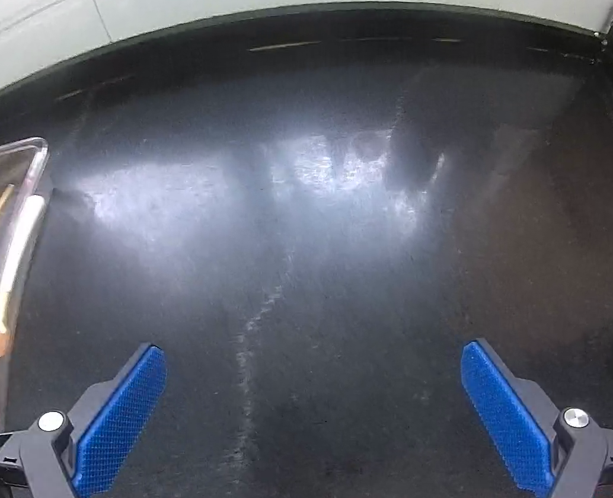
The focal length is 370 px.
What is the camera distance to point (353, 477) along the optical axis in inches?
7.05

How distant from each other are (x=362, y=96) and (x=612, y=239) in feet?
0.870

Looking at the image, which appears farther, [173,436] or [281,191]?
[281,191]

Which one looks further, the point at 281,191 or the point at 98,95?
the point at 98,95

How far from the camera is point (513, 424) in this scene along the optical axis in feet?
0.241

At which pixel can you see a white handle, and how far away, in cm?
(17, 246), 23.6 cm

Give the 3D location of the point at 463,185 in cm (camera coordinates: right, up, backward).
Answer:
(12.2, 4.9, -26.4)

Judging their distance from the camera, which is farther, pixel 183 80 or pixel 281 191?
pixel 183 80

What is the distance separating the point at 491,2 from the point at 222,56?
1.056 feet

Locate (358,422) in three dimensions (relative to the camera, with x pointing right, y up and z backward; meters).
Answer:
(0.030, -0.101, -0.194)

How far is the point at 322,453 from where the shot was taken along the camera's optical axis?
18.6 centimetres

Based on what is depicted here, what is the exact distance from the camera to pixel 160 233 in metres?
0.253

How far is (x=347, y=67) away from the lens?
1.079 ft

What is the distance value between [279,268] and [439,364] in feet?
0.391

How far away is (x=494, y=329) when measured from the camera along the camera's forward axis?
0.703 feet

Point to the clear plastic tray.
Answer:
(35, 152)

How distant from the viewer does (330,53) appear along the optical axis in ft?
1.113

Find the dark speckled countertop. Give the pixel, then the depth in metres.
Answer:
[338, 224], 0.252 metres

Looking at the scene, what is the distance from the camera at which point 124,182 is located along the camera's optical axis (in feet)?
0.908

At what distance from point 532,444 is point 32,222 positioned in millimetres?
349
